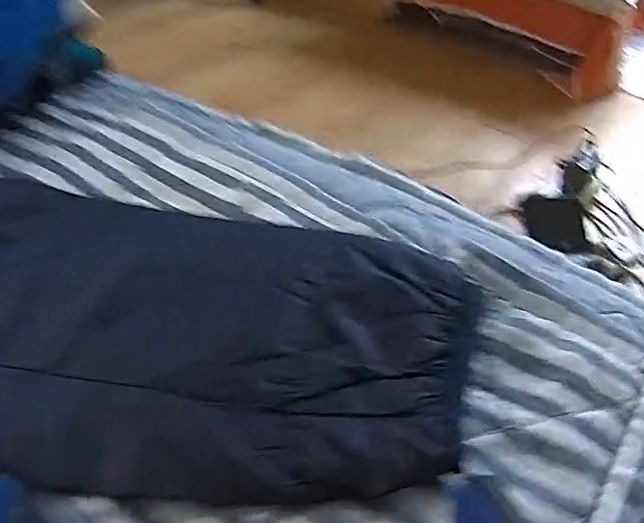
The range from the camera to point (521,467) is 23.5 cm.
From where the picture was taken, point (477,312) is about 30.5 cm away.
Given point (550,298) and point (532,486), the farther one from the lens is point (550,298).
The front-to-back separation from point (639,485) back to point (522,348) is 6.8 cm.
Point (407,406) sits 25.3 cm from the camera.
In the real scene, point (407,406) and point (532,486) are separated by 6.7 cm, point to point.
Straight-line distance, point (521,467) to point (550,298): 12.3 cm.
